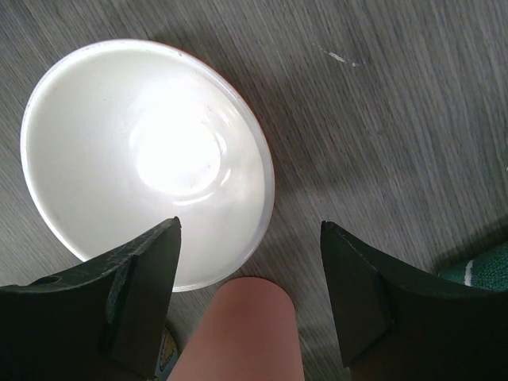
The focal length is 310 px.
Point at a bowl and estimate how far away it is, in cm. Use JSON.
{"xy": [138, 138], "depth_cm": 17.6}
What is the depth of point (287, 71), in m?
0.17
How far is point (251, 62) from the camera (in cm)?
16.6
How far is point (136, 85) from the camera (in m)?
0.15
